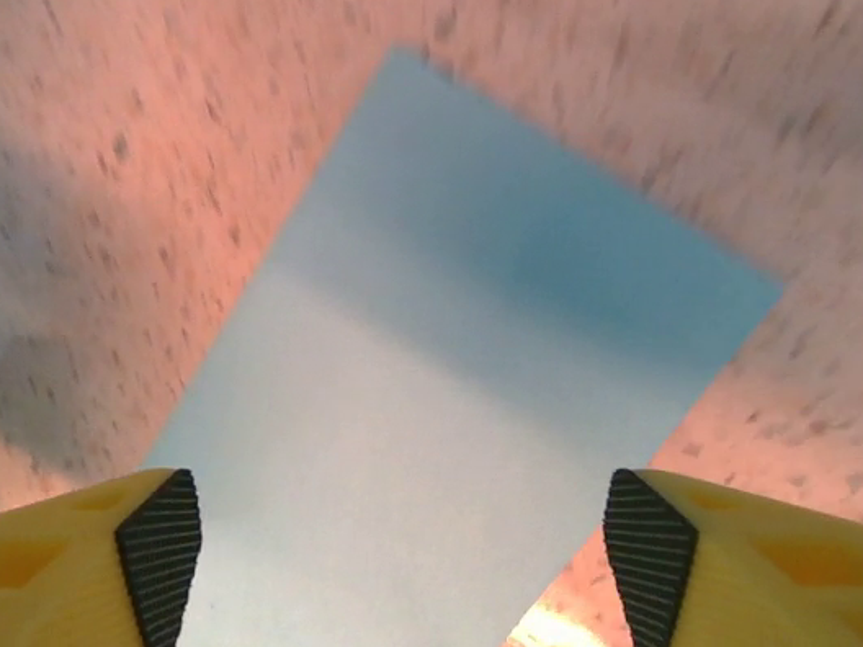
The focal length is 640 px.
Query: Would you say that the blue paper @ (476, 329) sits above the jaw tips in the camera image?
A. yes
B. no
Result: A. yes
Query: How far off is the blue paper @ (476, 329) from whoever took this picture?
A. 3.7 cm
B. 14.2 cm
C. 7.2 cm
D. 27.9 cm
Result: B. 14.2 cm
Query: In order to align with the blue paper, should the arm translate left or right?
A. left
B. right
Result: B. right
